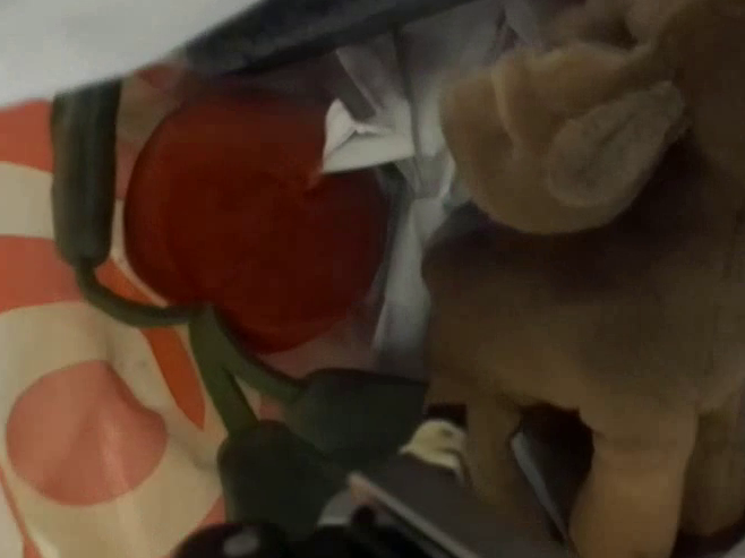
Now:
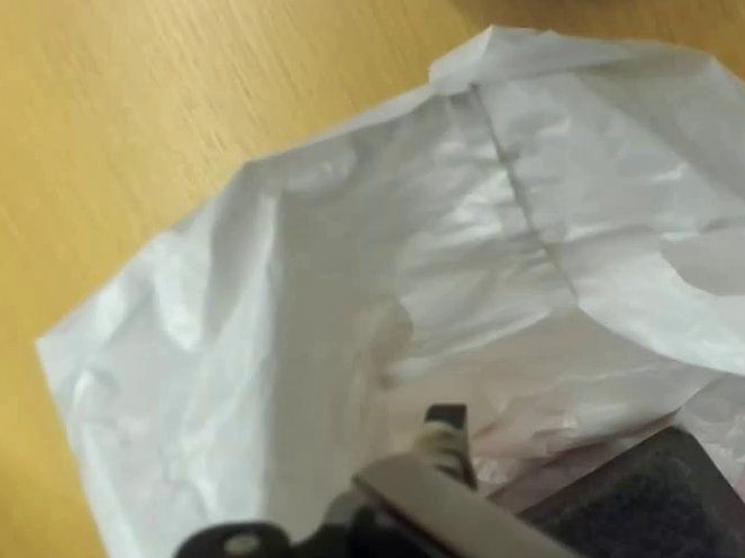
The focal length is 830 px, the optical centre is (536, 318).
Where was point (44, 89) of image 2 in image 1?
out of view
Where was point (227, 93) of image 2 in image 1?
out of view
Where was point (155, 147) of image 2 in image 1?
out of view
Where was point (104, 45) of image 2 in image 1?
out of view
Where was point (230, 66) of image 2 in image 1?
out of view
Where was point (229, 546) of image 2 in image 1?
on the gripper
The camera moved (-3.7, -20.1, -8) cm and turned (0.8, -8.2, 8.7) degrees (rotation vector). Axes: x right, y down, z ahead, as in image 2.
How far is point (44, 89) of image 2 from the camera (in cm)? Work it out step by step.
Same point in image 1: out of view, so can't triangulate
Depth: about 36.5 cm
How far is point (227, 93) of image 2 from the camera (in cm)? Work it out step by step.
Same point in image 1: out of view, so can't triangulate
Depth: about 33.8 cm
